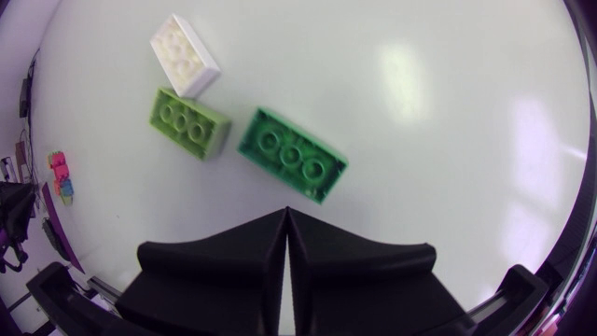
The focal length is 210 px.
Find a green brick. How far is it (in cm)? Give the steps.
Location: (278, 146)
Endpoints: (249, 127), (335, 182)
Span in the image = √((335 - 249)² + (182 - 127)²) = 102 px
True span ≈ 6.3 cm
Distance = focal length × true span / span in the image = 210 × 6.3 / 102 = 13.0 cm
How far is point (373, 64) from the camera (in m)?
0.12
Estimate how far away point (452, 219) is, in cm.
13.3
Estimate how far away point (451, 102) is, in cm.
11.7
